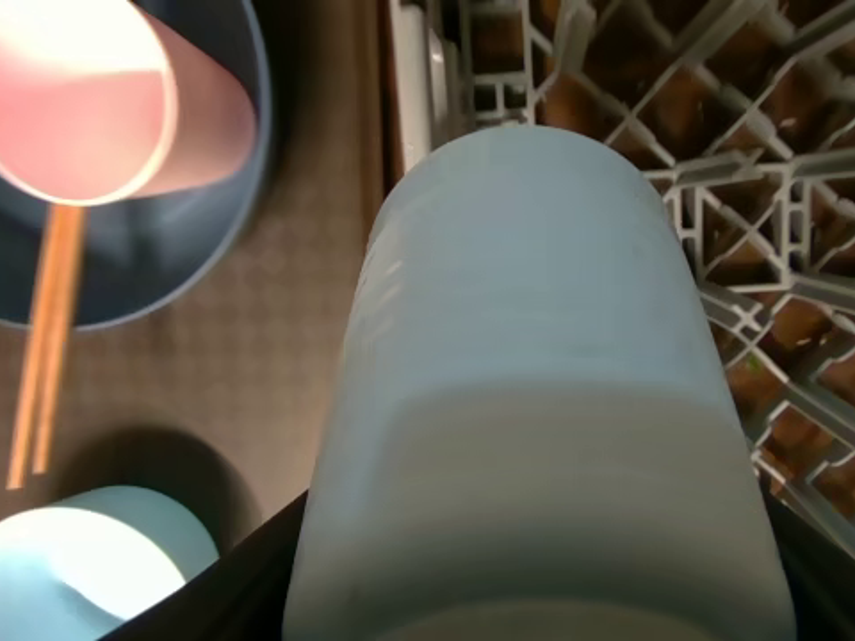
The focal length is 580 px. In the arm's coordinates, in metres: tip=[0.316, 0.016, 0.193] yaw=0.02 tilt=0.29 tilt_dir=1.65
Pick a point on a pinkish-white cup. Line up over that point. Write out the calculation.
Pinkish-white cup: pixel (104, 114)
Spot straight below the gripper: (522, 333)
Gap right in the picture ≈ -0.170 m
Gap up in the picture ≈ 0.096 m
Picture right, in the arm's axes = (cos(yaw), sin(yaw)) = (cos(0.02), sin(0.02)) = (1.000, 0.020)
Picture up, in the arm's axes = (-sin(yaw), cos(yaw)) = (-0.020, 1.000)
Move = gap right · picture right + gap up · picture up = -0.170 · (1.000, 0.020) + 0.096 · (-0.020, 1.000) = (-0.172, 0.093) m
New position = tip + move = (0.316, 0.016) + (-0.172, 0.093) = (0.144, 0.109) m
Distance to move = √((-0.172)² + 0.093²) = 0.196 m
Lined up already (within 0.02 m)? 0.196 ≥ 0.02, so no
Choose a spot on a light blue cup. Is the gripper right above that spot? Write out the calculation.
Light blue cup: pixel (88, 558)
Spot straight below the gripper: (522, 333)
Gap right in the picture ≈ -0.243 m
Gap up in the picture ≈ -0.132 m
Picture right, in the arm's axes = (cos(yaw), sin(yaw)) = (cos(0.02), sin(0.02)) = (1.000, 0.020)
Picture up, in the arm's axes = (-sin(yaw), cos(yaw)) = (-0.020, 1.000)
Move = gap right · picture right + gap up · picture up = -0.243 · (1.000, 0.020) + (-0.132) · (-0.020, 1.000) = (-0.240, -0.137) m
New position = tip + move = (0.316, 0.016) + (-0.240, -0.137) = (0.076, -0.121) m
Distance to move = √((-0.240)² + (-0.137)²) = 0.276 m
Lined up (within 0.02 m)? 0.276 ≥ 0.02, so no
